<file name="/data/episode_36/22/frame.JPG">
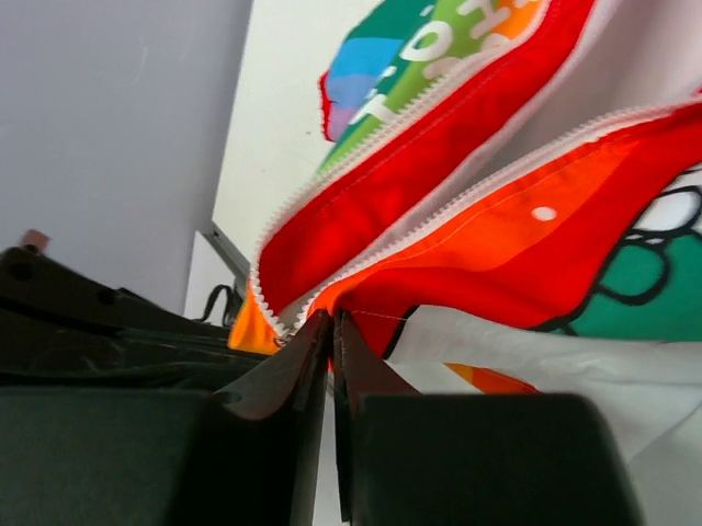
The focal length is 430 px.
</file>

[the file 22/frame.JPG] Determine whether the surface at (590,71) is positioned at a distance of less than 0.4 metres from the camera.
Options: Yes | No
Yes

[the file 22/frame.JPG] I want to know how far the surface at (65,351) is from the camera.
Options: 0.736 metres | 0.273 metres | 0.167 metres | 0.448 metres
0.167 metres

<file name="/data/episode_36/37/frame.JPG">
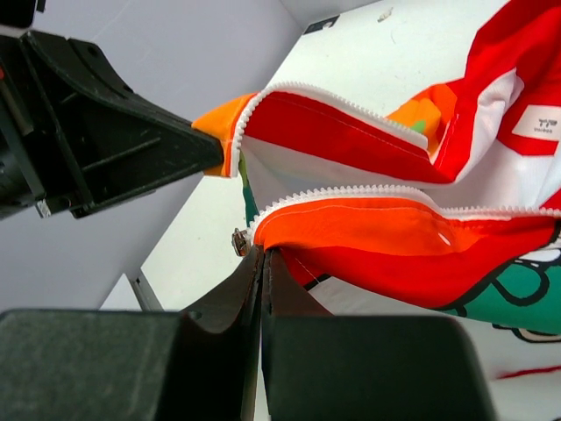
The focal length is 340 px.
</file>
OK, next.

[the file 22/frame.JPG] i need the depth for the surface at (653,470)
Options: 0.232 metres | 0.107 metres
0.232 metres

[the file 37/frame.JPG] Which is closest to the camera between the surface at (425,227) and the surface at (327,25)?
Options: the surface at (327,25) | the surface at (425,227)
the surface at (425,227)

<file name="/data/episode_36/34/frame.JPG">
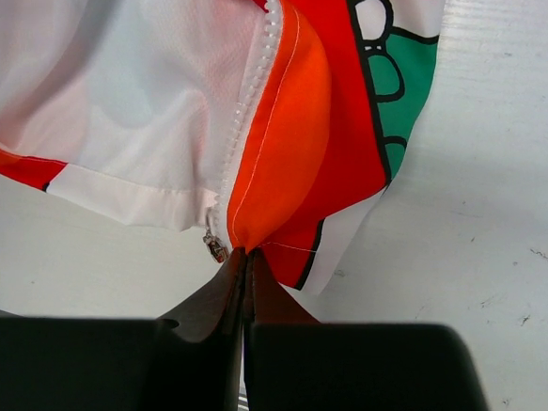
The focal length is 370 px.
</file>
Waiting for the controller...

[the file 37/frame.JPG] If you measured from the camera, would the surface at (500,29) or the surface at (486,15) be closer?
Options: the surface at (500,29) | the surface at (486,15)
the surface at (500,29)

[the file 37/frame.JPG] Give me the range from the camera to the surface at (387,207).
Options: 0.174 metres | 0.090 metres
0.174 metres

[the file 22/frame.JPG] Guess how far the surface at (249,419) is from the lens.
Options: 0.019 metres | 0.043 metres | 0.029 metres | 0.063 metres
0.043 metres

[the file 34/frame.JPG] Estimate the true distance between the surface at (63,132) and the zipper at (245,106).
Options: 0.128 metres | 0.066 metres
0.128 metres

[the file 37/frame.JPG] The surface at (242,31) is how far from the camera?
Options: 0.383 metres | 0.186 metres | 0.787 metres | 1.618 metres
0.787 metres

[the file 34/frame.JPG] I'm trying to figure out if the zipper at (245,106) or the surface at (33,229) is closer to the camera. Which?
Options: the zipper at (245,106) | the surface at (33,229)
the zipper at (245,106)

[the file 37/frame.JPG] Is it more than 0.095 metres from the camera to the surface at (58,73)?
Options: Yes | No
Yes

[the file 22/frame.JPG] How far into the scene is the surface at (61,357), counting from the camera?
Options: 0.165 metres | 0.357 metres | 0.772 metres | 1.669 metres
0.165 metres

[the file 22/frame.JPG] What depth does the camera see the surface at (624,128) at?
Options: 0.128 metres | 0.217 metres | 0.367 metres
0.217 metres

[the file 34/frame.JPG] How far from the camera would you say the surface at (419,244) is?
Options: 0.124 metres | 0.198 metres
0.198 metres

